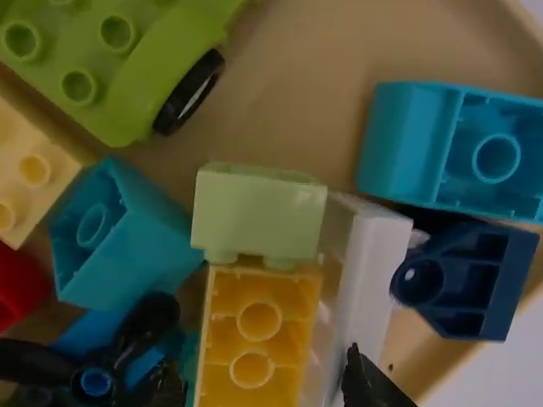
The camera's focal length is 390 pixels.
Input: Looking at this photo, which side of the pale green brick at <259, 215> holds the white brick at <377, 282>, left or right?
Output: Right
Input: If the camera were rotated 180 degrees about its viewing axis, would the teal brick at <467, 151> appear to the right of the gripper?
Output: No
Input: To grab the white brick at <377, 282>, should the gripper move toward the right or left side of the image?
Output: Right
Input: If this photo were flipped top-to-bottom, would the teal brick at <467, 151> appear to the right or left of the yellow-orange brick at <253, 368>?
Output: Right
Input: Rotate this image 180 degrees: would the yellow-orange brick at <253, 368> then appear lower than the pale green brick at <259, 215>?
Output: No
